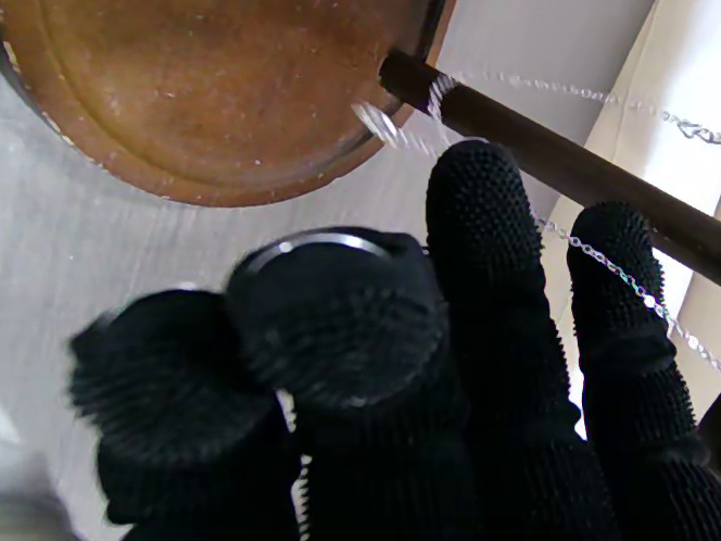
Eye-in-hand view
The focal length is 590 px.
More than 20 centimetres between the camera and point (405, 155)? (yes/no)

yes

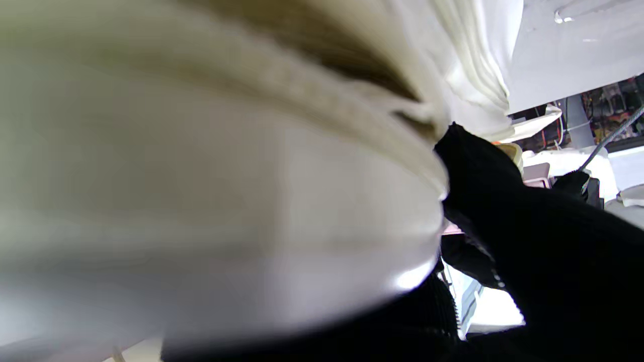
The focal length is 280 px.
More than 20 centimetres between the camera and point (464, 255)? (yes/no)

yes

